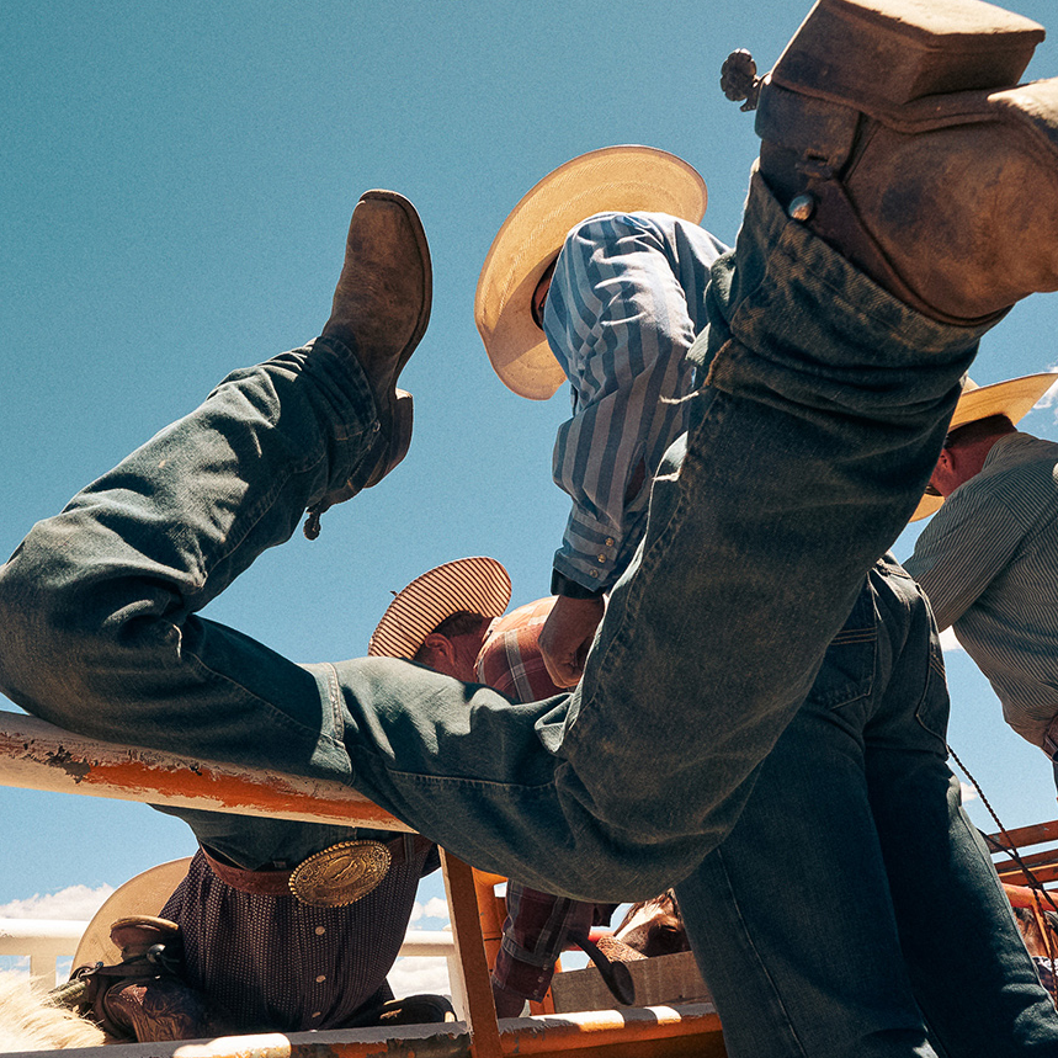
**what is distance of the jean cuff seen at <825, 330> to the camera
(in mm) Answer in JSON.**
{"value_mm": 631}

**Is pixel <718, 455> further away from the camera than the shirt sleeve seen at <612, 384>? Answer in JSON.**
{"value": false}

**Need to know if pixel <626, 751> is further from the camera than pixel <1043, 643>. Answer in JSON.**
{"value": false}

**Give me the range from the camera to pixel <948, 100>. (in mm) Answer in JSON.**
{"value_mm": 588}

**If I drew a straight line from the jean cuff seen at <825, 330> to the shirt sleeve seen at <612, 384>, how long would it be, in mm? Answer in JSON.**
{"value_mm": 574}

